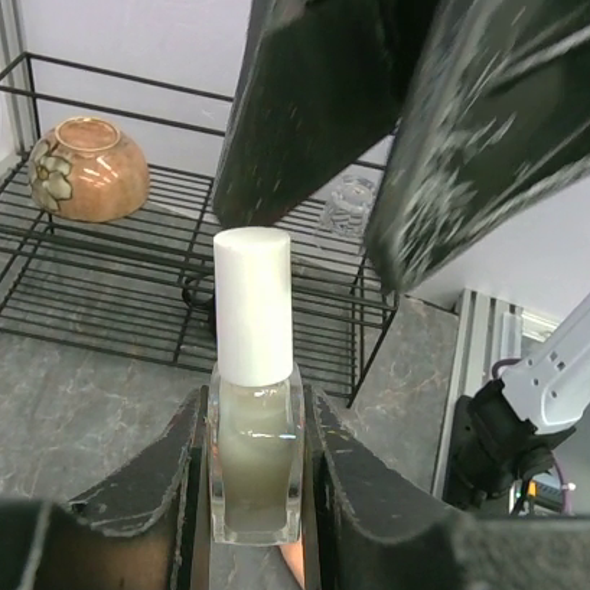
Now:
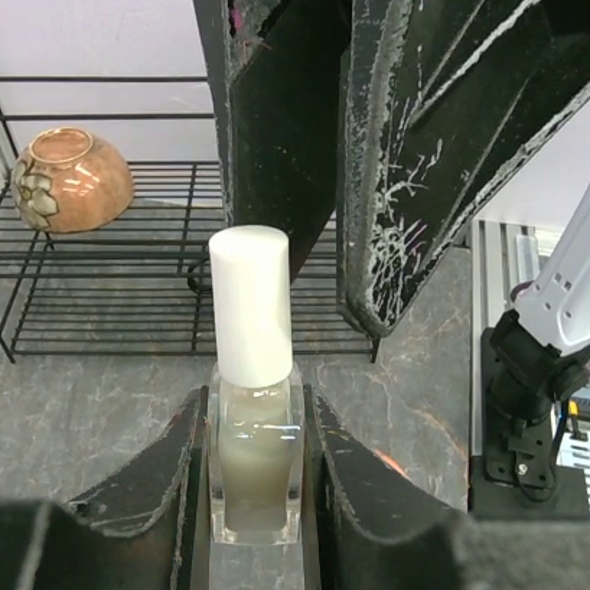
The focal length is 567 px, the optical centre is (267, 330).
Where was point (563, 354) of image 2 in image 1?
[538, 432]
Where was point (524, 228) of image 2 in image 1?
[512, 307]
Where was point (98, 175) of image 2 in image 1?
[118, 171]
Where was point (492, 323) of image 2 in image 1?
[470, 392]
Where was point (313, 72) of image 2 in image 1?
moved
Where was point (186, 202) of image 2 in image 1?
[198, 215]
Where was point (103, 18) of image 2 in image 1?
[151, 21]
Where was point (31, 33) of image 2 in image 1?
[77, 20]
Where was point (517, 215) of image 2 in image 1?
[508, 293]
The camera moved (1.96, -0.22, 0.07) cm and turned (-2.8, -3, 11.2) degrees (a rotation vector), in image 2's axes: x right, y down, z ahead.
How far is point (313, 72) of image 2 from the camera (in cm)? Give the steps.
In image 1: it moved, so can't triangulate
Depth by eye ≈ 12.8 cm
